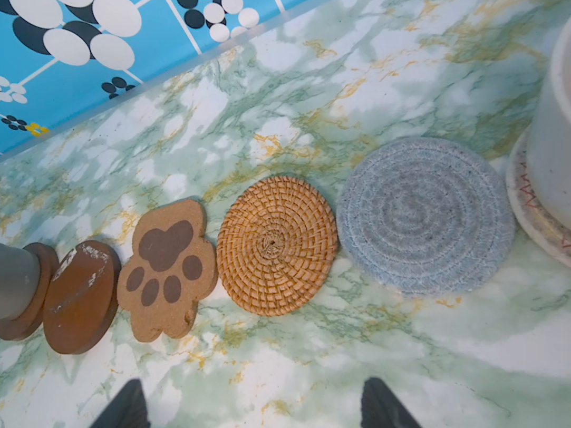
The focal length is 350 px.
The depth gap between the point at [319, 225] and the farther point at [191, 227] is 2 inches.
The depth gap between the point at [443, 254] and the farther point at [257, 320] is 2 inches.
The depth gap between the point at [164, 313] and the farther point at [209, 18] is 4 inches.
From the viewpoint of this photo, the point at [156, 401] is 11 inches away.
